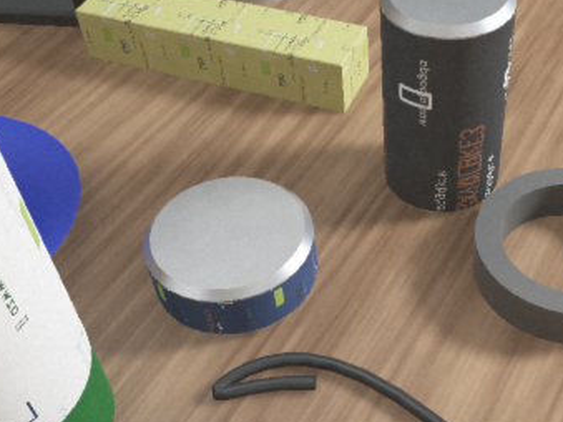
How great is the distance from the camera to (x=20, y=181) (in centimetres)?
52.3

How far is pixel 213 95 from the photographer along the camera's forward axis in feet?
1.886

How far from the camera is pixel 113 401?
416 millimetres

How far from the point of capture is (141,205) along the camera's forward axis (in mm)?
510

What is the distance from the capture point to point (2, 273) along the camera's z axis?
0.311m

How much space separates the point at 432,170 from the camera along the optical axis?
1.487 feet

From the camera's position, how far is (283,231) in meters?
0.435

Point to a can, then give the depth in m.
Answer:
(445, 82), 0.412 m
